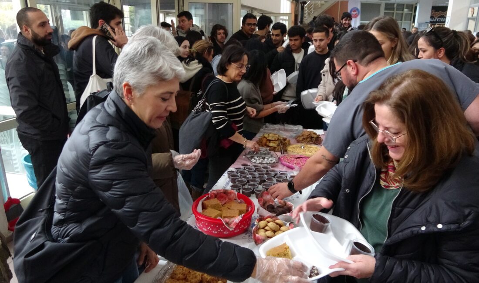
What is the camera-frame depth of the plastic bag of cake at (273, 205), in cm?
158.1
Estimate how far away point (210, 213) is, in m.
1.439
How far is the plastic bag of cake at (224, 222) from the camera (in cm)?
150.8
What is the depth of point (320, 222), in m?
1.271
